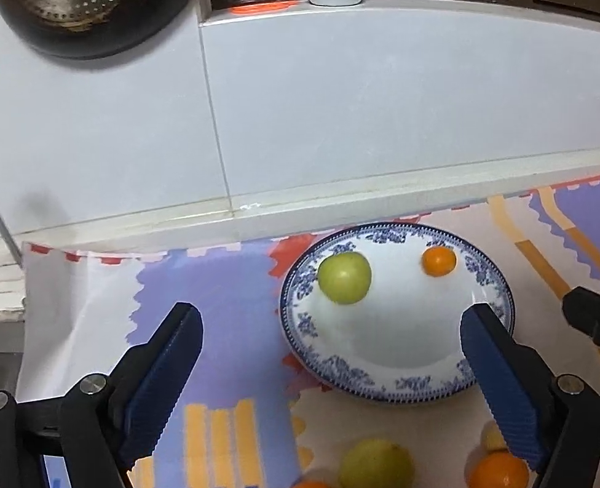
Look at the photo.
Which is the closer of the two, the spot at (41, 143) or the spot at (169, 476)?
spot at (169, 476)
Give me the depth of the spot at (369, 137). [millimetres]
383
Given the spot at (179, 218) and the spot at (325, 379), return the one farther from the camera.
spot at (179, 218)
Find the depth of the spot at (121, 207). [millimetres]
393
What's the depth to the spot at (589, 125) in millimetres?
406
